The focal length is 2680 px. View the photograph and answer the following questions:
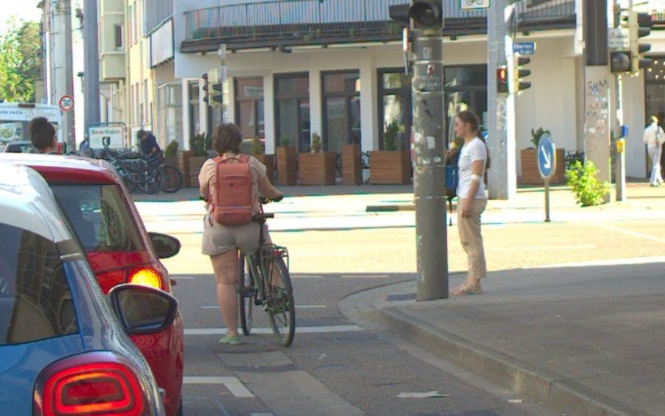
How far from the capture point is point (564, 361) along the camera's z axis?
16.6 metres

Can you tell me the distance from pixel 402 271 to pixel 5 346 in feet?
76.0

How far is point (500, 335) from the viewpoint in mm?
18916

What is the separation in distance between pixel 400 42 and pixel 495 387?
54229 millimetres

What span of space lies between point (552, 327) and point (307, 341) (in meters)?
2.07

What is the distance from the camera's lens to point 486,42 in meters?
68.8

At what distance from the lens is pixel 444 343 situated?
768 inches

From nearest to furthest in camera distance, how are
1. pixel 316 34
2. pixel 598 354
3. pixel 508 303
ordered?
pixel 598 354 < pixel 508 303 < pixel 316 34

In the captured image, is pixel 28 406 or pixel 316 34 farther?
pixel 316 34

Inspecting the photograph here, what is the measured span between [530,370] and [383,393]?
0.91 meters

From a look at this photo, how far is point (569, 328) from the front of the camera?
62.8 feet

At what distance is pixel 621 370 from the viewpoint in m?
15.9

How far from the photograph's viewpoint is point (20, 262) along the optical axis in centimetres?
590

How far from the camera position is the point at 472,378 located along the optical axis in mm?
17326

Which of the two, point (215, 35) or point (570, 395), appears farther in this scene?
point (215, 35)

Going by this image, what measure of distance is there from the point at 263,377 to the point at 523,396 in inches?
98.7

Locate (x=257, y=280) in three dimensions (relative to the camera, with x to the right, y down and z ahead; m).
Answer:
(-0.57, 0.55, 20.43)

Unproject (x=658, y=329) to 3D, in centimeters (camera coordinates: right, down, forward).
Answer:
(224, 83, 1865)

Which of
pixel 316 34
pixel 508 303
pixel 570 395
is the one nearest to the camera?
pixel 570 395

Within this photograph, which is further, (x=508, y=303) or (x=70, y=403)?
(x=508, y=303)

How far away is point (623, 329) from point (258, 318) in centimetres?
305

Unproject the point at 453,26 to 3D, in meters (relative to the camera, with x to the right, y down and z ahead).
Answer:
(2.95, -4.40, 65.51)

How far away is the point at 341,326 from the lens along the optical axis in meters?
21.7
